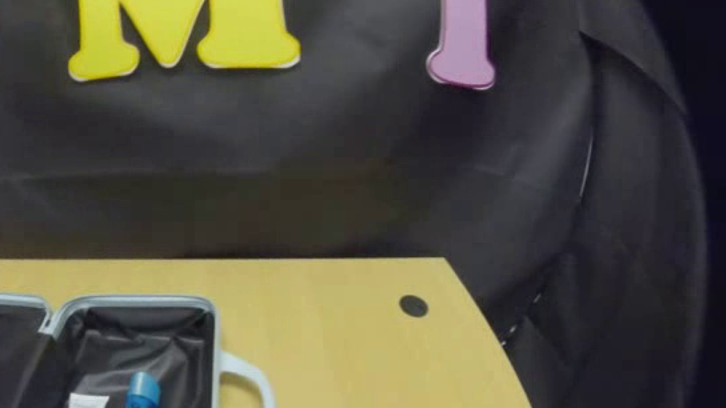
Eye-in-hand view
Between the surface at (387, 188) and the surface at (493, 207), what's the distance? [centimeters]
25
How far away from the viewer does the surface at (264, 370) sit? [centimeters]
52
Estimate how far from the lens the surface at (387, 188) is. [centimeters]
76
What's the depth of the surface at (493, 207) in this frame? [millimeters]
857
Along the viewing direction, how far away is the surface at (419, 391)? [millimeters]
536
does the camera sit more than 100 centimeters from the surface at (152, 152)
No
